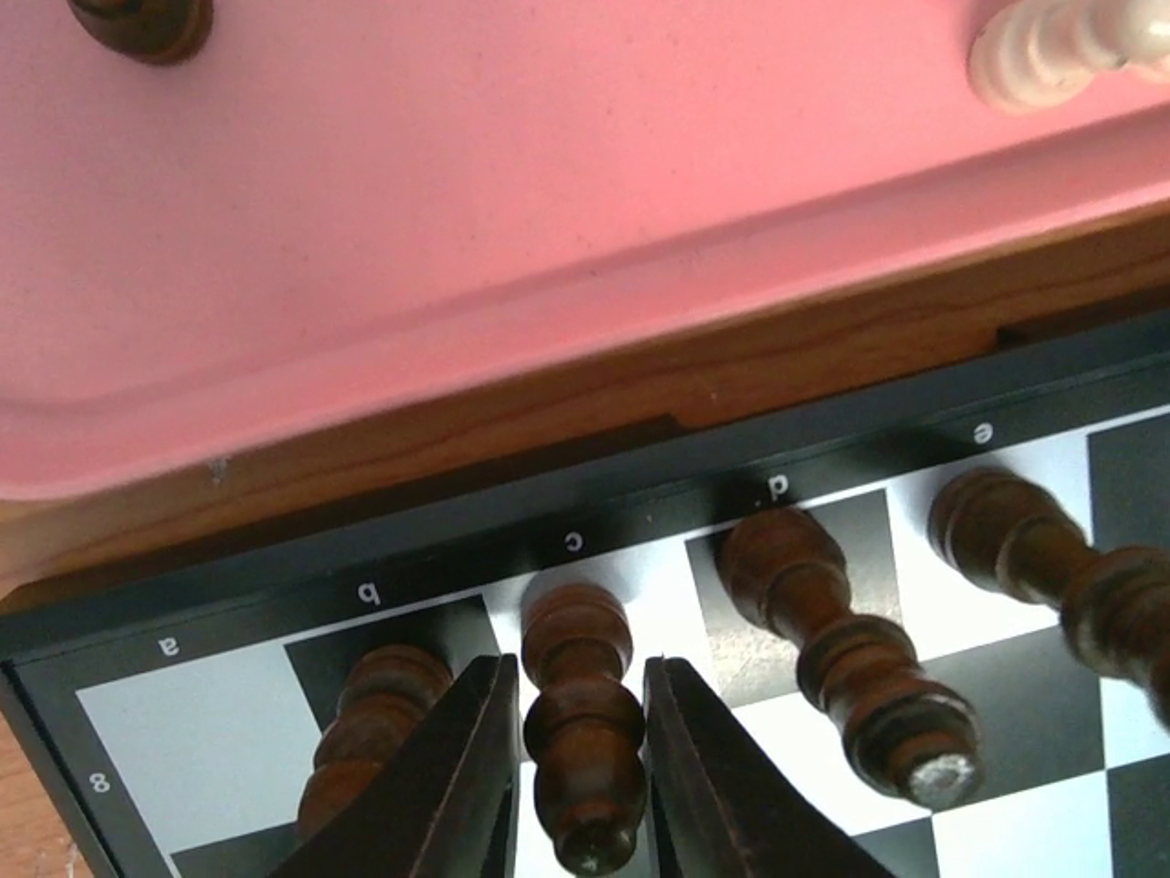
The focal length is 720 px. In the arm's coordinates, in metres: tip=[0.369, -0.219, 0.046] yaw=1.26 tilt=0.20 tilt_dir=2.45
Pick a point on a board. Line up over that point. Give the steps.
Board: pixel (202, 705)
Where the gripper would land: (583, 700)
Offset right in the picture ≈ -0.059 m
Offset up in the picture ≈ -0.009 m
Picture right, in the arm's axes = (cos(yaw), sin(yaw)) = (cos(1.26), sin(1.26)) = (0.306, 0.952)
Picture up, in the arm's axes = (-sin(yaw), cos(yaw)) = (-0.952, 0.306)
Move = offset right × picture right + offset up × picture up = -0.059 × (0.306, 0.952) + (-0.009) × (-0.952, 0.306) = (-0.009, -0.059) m
Target = tip + move = (0.369, -0.219) + (-0.009, -0.059) = (0.360, -0.278) m
Length of the move = √((-0.009)² + (-0.059)²) = 0.060 m
Lined up to begin with (within 0.02 m)? 0.060 ≥ 0.02, so no
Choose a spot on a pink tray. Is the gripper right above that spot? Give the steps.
Pink tray: pixel (457, 256)
Where the gripper would land: (583, 700)
Offset right in the picture ≈ -0.017 m
Offset up in the picture ≈ 0.057 m
Picture right, in the arm's axes = (cos(yaw), sin(yaw)) = (cos(1.26), sin(1.26)) = (0.306, 0.952)
Picture up, in the arm's axes = (-sin(yaw), cos(yaw)) = (-0.952, 0.306)
Move = offset right × picture right + offset up × picture up = -0.017 × (0.306, 0.952) + 0.057 × (-0.952, 0.306) = (-0.059, 0.001) m
Target = tip + move = (0.369, -0.219) + (-0.059, 0.001) = (0.310, -0.218) m
Length of the move = √((-0.059)² + 0.001²) = 0.059 m
Lined up (within 0.02 m)? 0.059 ≥ 0.02, so no
